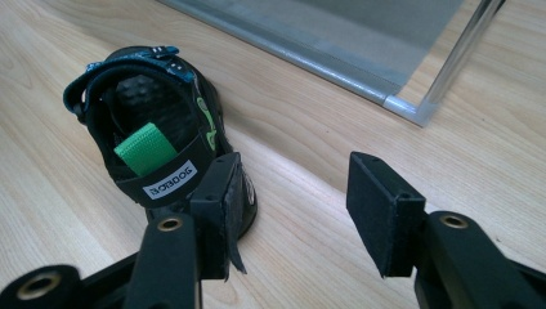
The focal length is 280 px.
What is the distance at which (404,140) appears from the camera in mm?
215

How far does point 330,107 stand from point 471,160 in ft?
0.365

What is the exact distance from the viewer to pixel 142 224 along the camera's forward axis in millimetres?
203

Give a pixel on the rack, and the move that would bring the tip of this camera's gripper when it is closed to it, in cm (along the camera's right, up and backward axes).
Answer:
[359, 39], offset (7.6, 11.8, -15.8)

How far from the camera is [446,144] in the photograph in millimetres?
210

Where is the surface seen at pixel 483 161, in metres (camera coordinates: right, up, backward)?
(0.153, -0.005, -0.201)

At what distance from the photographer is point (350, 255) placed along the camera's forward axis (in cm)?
17.9

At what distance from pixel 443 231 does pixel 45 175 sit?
0.284m

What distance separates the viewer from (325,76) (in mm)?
249

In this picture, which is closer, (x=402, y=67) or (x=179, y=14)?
(x=402, y=67)

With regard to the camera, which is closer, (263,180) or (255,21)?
(263,180)

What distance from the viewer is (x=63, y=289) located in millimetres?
52

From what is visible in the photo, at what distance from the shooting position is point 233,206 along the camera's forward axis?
0.081 m

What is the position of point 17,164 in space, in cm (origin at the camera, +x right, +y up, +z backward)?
(-22.1, -0.9, -24.1)

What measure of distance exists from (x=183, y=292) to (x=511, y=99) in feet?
0.919

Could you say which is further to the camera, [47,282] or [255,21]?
[255,21]

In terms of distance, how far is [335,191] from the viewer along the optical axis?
0.201m

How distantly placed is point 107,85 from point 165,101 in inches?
2.55
